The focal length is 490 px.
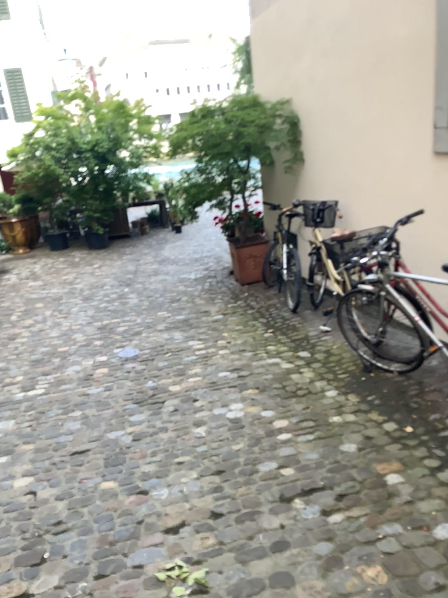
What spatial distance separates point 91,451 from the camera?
2.86 meters

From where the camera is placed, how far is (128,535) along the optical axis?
7.04 ft

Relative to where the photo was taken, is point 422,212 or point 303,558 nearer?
point 303,558

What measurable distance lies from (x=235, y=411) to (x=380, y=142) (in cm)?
239

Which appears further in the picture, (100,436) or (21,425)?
(21,425)

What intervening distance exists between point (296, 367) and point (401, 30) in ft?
8.33

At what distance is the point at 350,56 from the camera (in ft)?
13.5

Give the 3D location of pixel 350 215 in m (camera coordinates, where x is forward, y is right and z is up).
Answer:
(4.60, 1.19, 0.73)

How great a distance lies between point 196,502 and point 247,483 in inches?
10.7

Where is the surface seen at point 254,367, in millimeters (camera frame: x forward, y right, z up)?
(3877, 249, -589)

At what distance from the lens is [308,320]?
487 cm

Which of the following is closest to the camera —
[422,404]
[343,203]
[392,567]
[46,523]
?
[392,567]

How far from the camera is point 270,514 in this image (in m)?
2.19

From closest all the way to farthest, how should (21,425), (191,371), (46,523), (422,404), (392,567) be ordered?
(392,567) < (46,523) < (422,404) < (21,425) < (191,371)

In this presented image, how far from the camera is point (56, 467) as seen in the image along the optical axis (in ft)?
8.94

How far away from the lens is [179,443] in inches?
112

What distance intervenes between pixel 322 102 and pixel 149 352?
9.59 ft

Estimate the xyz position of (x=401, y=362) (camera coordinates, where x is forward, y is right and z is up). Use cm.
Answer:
(354, 129, -50)

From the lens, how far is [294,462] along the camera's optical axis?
256 centimetres

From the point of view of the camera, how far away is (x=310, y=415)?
303 centimetres

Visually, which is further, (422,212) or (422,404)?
(422,212)

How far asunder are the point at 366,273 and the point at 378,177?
1.14 meters

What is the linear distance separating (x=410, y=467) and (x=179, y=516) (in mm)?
1150
